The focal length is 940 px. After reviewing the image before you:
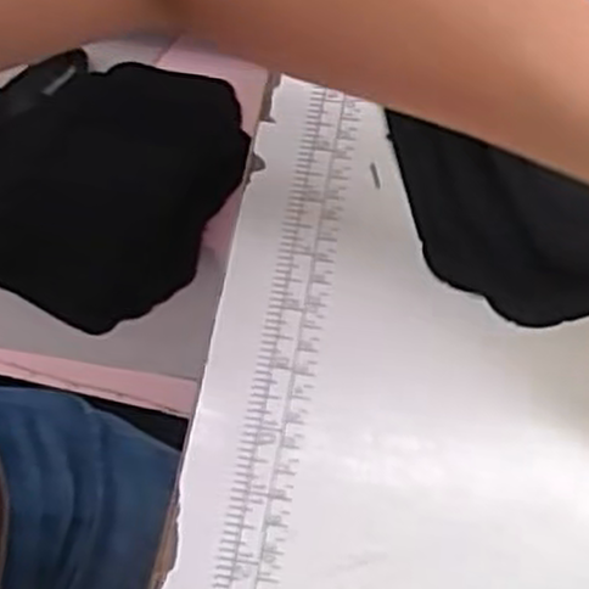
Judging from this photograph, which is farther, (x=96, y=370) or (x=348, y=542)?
(x=96, y=370)

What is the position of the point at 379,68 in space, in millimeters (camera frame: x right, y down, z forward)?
(27, -72, 302)

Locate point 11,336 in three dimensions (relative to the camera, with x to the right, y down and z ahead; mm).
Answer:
(-238, 35, 785)

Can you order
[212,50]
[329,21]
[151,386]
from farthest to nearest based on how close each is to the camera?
[212,50]
[151,386]
[329,21]

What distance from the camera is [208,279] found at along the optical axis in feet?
2.624

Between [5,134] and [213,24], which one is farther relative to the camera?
[5,134]

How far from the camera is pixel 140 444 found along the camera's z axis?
0.561 m

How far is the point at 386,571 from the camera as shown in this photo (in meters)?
0.337

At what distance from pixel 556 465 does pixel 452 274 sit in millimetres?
85

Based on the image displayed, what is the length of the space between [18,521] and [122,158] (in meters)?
0.367

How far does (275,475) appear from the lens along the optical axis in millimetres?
351

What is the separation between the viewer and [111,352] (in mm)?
780

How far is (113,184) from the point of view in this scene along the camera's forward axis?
2.563 feet

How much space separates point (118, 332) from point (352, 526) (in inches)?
18.78

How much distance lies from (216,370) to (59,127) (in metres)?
0.472

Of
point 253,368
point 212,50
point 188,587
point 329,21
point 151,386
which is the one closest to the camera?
point 329,21

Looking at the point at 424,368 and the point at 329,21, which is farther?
the point at 424,368

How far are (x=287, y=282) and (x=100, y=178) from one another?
438 mm

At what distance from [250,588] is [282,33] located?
0.633ft

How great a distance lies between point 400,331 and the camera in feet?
1.230

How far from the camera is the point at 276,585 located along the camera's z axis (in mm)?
335

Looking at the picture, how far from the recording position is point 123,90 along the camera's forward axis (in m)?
0.835

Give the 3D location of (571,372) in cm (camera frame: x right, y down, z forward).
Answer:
(10.7, 3.0, 36.6)
